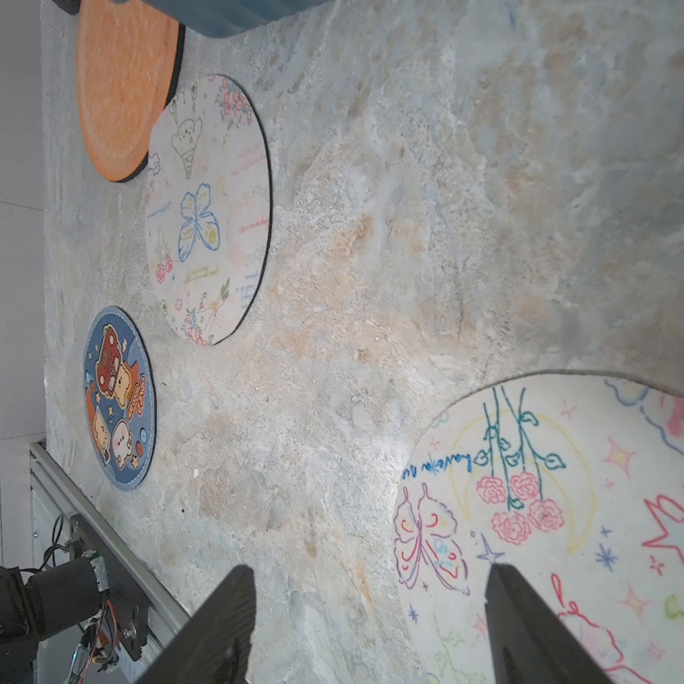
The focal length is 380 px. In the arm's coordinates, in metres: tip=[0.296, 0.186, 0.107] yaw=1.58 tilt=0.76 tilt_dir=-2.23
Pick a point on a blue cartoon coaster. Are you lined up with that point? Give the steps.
Blue cartoon coaster: pixel (118, 386)
Where the gripper would land if lowered straight down: (501, 477)
Offset right in the picture ~ -0.412 m
Offset up in the picture ~ 0.015 m
Picture right, in the arm's axes = (cos(yaw), sin(yaw)) = (cos(1.58), sin(1.58)) = (-0.009, 1.000)
Picture up, in the arm's axes = (-sin(yaw), cos(yaw)) = (-1.000, -0.009)
Move = offset right * picture right + offset up * picture up = -0.412 * (-0.009, 1.000) + 0.015 * (-1.000, -0.009) = (-0.011, -0.412) m
Target = tip + move = (0.296, 0.186) + (-0.011, -0.412) = (0.285, -0.226) m
Length of the move = sqrt((-0.011)**2 + (-0.412)**2) = 0.412 m
Lined up (within 0.02 m)? 0.412 >= 0.02, so no
